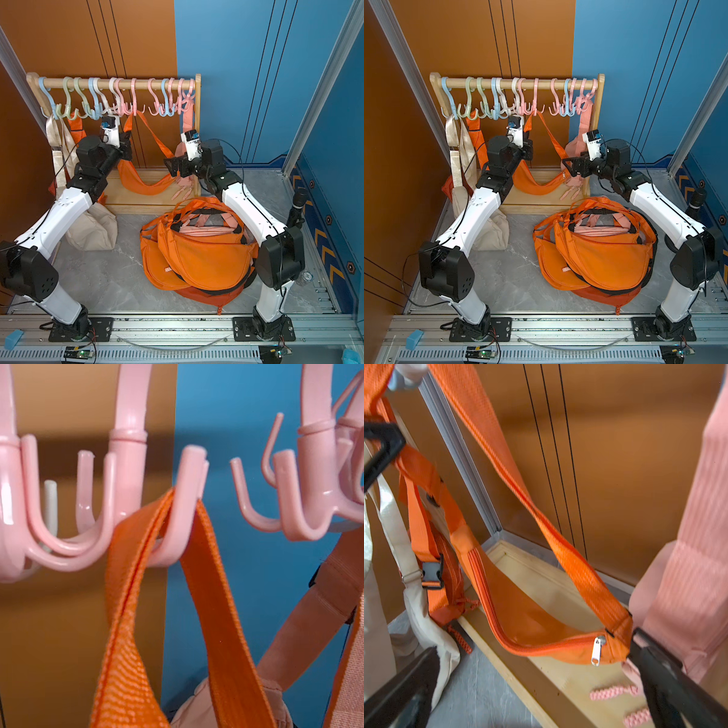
Depth estimate for the pink hook located at (x=183, y=499), please. (Unit: centimetres)
Answer: approximately 9.1 cm
which of pixel (x=133, y=587) and pixel (x=42, y=645) does the camera see from farther away
Answer: pixel (x=42, y=645)
What is the depth value of pixel (x=307, y=613) (centimetres)?
Answer: approximately 31.8 cm
Is pixel (x=309, y=474) more than 7 cm from where the picture was taken? Answer yes or no.
Answer: yes
Range to pixel (x=12, y=462) (centimetres)?
Answer: approximately 9.3 cm
Which is nearest the camera out of pixel (x=323, y=378) and pixel (x=14, y=689)?
Answer: pixel (x=323, y=378)
Roughly how far is pixel (x=309, y=474) from pixel (x=42, y=645) in the actual scene (centimetres)?
Answer: approximately 30.1 cm
What's the spatial distance between the pink hook located at (x=183, y=499) and pixel (x=323, y=378) (centimetres)?
Answer: approximately 8.2 cm
